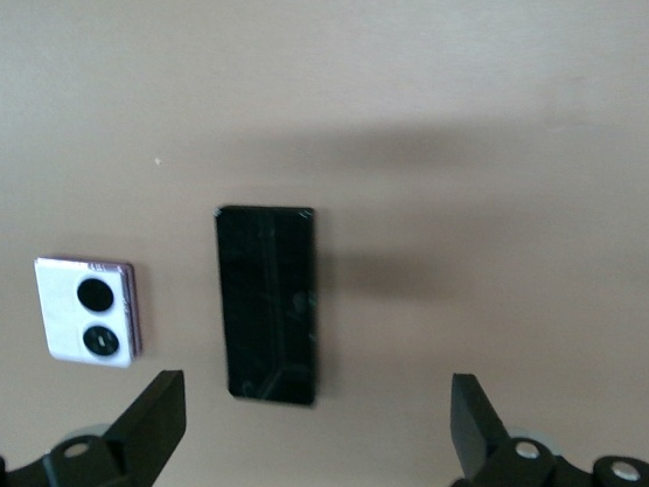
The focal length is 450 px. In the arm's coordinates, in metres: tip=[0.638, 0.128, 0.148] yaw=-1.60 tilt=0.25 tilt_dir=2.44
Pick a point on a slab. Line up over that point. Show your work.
Slab: at (267, 304)
Where the gripper would land: (369, 236)
Gap right in the picture ≈ -0.074 m
Gap up in the picture ≈ -0.050 m
Picture right, in the arm's axes = (cos(yaw), sin(yaw)) = (cos(-1.60), sin(-1.60)) = (-0.029, -1.000)
Picture up, in the arm's axes = (-sin(yaw), cos(yaw)) = (1.000, -0.029)
Move = gap right * picture right + gap up * picture up = -0.074 * (-0.029, -1.000) + (-0.050) * (1.000, -0.029) = (-0.048, 0.075) m
Goal = tip + move = (0.638, 0.128) + (-0.048, 0.075) = (0.590, 0.203) m
Distance to move = sqrt((-0.048)^2 + 0.075^2) = 0.089 m
Lined up before the move (within 0.02 m)? 0.089 >= 0.02, so no
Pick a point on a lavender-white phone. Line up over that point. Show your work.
Lavender-white phone: at (89, 308)
Where the gripper would land: (369, 236)
Gap right in the picture ≈ -0.218 m
Gap up in the picture ≈ -0.061 m
Picture right, in the arm's axes = (cos(yaw), sin(yaw)) = (cos(-1.60), sin(-1.60)) = (-0.029, -1.000)
Picture up, in the arm's axes = (-sin(yaw), cos(yaw)) = (1.000, -0.029)
Move = gap right * picture right + gap up * picture up = -0.218 * (-0.029, -1.000) + (-0.061) * (1.000, -0.029) = (-0.055, 0.220) m
Goal = tip + move = (0.638, 0.128) + (-0.055, 0.220) = (0.583, 0.348) m
Distance to move = sqrt((-0.055)^2 + 0.220^2) = 0.227 m
Lined up before the move (within 0.02 m)? 0.227 >= 0.02, so no
